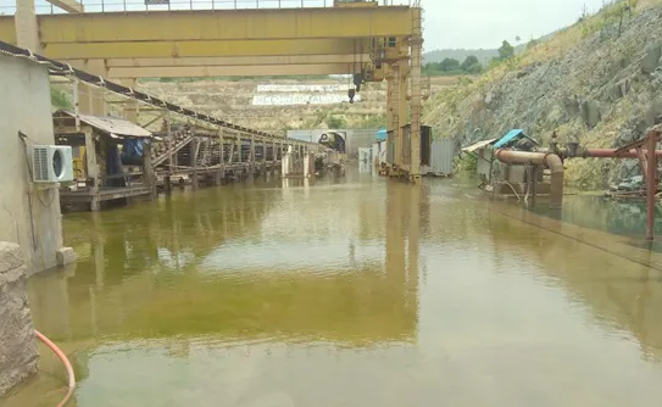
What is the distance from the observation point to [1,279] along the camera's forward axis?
12.4ft

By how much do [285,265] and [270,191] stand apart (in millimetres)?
13523

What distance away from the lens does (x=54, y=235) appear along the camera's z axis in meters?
7.68

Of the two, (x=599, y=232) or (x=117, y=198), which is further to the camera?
(x=117, y=198)

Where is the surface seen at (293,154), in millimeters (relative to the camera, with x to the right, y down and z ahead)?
(-2514, -3263, 35989)

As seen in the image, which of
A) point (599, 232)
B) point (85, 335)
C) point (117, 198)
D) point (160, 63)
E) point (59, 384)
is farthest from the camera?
point (160, 63)

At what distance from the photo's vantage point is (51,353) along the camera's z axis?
457 centimetres

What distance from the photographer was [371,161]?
154ft

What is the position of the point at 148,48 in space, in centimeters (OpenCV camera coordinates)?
(-789, -670, 2330)

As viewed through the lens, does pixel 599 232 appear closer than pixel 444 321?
No

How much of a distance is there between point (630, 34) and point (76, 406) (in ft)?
93.8

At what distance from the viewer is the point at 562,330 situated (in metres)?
5.16

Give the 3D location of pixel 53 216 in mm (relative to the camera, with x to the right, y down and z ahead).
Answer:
(-3940, 181, 7551)

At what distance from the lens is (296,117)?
71742 mm

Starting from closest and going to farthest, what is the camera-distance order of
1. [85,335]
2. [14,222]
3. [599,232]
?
[85,335] → [14,222] → [599,232]

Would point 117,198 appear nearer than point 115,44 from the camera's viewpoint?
Yes

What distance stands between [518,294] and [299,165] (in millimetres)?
30746

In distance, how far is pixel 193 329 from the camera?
518cm

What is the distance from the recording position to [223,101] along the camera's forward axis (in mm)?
76028

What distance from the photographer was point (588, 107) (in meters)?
25.1

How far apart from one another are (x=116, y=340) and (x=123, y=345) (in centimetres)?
18

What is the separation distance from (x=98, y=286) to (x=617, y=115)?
22209mm

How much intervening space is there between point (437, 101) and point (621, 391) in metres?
58.7
